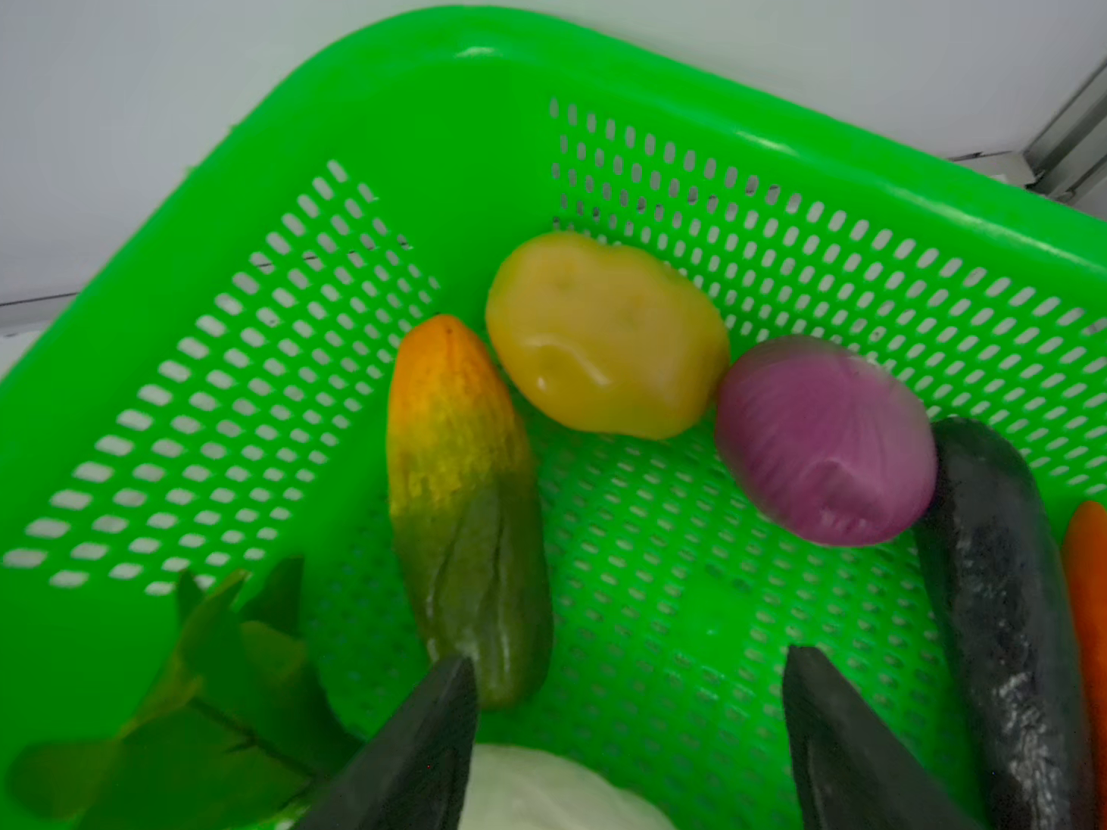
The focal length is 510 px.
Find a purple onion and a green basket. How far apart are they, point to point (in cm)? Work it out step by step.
Purple onion: at (822, 429), depth ≈ 16.0 cm
Green basket: at (176, 438), depth ≈ 14.9 cm
Difference across the image ≈ 19.3 cm
Depth difference = 16.0 - 14.9 = 1.1 cm
Total distance = √(difference across the image² + depth difference²) = √(19.3² + 1.1²) = 19.3 cm
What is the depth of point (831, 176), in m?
0.159
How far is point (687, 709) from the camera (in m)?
0.185
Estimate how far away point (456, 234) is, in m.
0.213
